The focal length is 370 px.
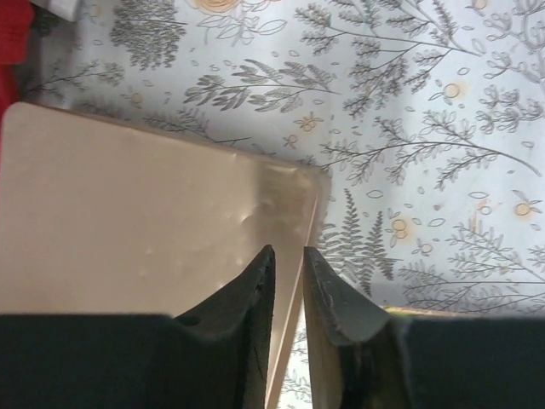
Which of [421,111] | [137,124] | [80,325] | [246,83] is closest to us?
[80,325]

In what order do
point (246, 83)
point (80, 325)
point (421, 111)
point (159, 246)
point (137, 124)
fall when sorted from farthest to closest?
point (137, 124) → point (246, 83) → point (421, 111) → point (159, 246) → point (80, 325)

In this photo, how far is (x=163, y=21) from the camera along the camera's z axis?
27.0cm

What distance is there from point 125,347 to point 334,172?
231mm

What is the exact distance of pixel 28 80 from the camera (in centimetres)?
30.1

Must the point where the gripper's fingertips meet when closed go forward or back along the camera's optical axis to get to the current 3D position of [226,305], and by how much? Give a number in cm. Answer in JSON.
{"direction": "back", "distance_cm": 6.4}

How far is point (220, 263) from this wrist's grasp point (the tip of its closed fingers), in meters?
0.070

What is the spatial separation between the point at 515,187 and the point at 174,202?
0.213 meters

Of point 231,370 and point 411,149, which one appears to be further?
point 411,149

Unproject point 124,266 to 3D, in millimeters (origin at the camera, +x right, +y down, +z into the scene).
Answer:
(-87, 37, 222)

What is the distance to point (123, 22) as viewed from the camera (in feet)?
0.909

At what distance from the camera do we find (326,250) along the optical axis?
262mm

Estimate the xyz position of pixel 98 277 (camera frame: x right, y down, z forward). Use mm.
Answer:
(-105, 44, 227)

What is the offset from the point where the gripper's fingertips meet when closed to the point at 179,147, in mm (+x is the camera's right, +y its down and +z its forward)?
(-58, -51, 56)

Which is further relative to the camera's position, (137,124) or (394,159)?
(137,124)

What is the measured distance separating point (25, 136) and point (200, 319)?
0.211 m

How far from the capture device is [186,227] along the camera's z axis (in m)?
0.210

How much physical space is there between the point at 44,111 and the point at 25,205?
0.059 m

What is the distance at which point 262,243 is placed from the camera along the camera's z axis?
0.657 feet

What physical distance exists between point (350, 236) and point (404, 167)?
6.0 cm

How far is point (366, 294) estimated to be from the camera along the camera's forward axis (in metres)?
0.259

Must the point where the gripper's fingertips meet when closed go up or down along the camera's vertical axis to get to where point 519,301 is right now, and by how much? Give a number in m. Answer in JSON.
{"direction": "down", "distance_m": 0.045}

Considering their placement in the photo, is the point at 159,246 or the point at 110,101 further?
the point at 110,101

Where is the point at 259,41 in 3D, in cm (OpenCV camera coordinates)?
(-0.9, -11.3, 25.6)

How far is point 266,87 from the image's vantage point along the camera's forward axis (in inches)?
10.18

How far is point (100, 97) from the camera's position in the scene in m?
0.288

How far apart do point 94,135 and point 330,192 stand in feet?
0.498
